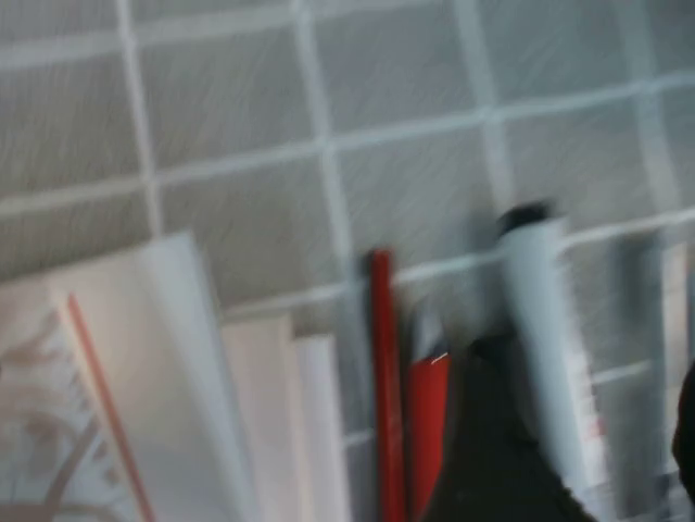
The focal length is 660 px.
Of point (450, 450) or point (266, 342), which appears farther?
point (266, 342)

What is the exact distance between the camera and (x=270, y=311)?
187mm

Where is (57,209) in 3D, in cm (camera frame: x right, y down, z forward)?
(-8.0, -1.7, 18.8)

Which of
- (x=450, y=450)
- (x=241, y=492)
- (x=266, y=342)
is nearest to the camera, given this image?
(x=450, y=450)

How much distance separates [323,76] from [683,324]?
0.431ft

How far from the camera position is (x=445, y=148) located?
8.00 inches

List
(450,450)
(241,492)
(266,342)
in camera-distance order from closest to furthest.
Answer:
1. (450,450)
2. (241,492)
3. (266,342)

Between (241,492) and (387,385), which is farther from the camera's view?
(387,385)

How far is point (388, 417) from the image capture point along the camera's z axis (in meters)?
0.183

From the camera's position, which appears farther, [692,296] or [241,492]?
[692,296]

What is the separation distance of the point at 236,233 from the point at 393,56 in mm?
75

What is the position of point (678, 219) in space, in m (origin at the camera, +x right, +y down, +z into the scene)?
(0.105, -0.016, 0.206)

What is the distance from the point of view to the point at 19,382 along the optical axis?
140 millimetres

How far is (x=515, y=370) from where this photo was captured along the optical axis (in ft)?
0.602

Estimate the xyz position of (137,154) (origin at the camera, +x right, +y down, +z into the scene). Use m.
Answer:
(-0.059, -0.033, 0.193)

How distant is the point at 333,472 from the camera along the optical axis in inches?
7.10

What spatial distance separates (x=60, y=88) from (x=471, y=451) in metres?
0.168

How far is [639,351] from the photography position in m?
0.196

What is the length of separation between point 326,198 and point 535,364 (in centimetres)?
7.7

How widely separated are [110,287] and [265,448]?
56 mm

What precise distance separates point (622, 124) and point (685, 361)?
7.6 cm

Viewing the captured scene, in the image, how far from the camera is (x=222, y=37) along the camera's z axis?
7.95 inches

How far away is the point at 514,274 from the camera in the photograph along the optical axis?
188mm
